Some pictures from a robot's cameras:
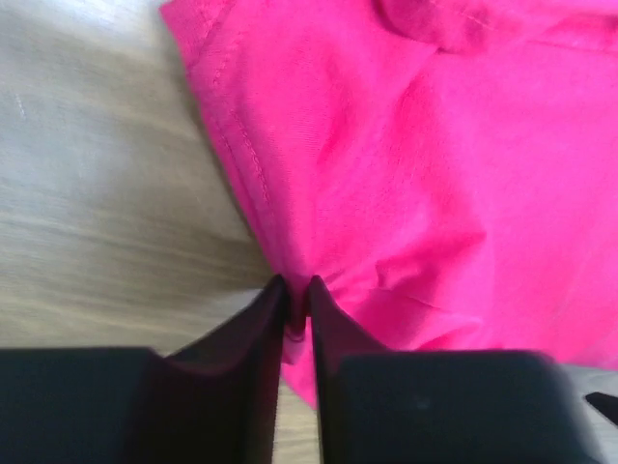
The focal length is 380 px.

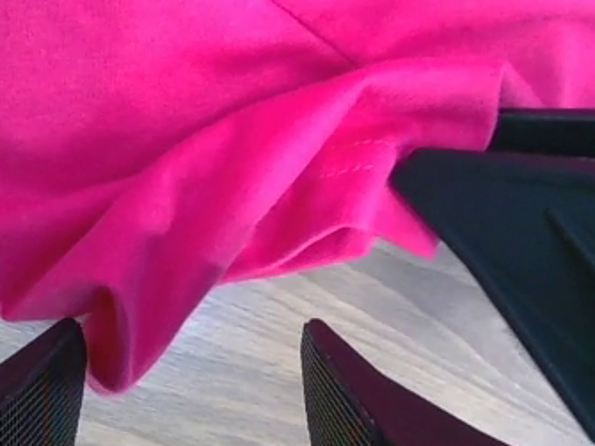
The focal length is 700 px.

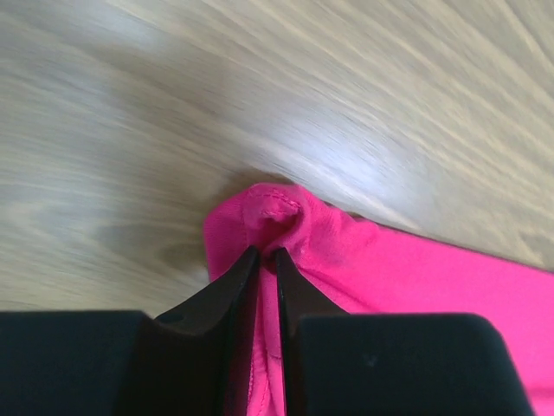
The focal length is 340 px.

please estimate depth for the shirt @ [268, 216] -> 14.4cm
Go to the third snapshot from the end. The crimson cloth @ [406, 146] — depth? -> 14.4cm
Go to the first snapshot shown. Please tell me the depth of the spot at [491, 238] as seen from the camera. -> 17.7cm
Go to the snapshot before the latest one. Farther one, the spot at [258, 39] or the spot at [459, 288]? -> the spot at [459, 288]
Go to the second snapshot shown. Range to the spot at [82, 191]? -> 15.3cm
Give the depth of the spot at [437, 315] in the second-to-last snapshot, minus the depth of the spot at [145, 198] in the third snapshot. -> 11.1cm
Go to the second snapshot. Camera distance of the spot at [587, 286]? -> 15.5cm
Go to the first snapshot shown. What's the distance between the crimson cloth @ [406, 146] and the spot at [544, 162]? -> 7.8cm
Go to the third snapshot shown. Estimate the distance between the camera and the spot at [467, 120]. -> 16.4cm
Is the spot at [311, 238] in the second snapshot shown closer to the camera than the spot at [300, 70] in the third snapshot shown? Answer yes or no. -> no
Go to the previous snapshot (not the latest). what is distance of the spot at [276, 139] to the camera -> 15.1cm
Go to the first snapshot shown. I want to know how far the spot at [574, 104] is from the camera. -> 16.3cm
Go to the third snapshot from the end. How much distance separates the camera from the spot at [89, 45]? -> 10.3cm
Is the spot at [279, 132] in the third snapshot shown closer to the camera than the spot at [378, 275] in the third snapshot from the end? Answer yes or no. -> yes
